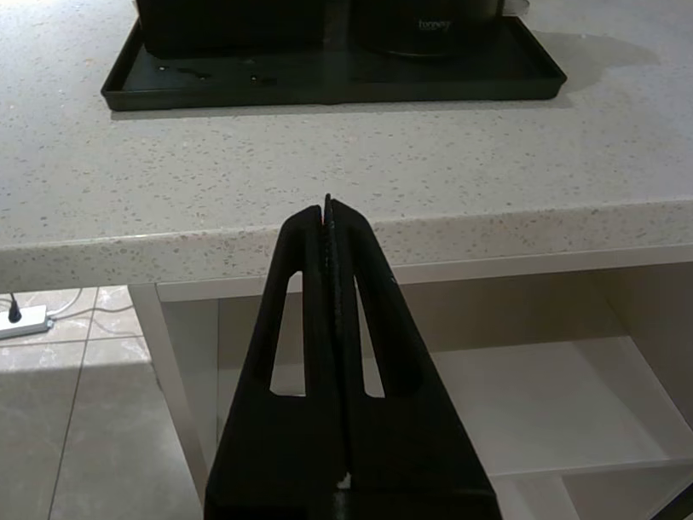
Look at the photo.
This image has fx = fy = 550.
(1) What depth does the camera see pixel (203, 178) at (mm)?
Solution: That's 343 millimetres.
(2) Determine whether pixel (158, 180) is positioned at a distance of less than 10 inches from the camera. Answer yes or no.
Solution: no
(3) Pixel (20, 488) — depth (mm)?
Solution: Its depth is about 1011 millimetres.
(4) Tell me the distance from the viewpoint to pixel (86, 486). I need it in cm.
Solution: 102.4 centimetres.
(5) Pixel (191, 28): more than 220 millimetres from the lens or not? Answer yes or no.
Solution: yes
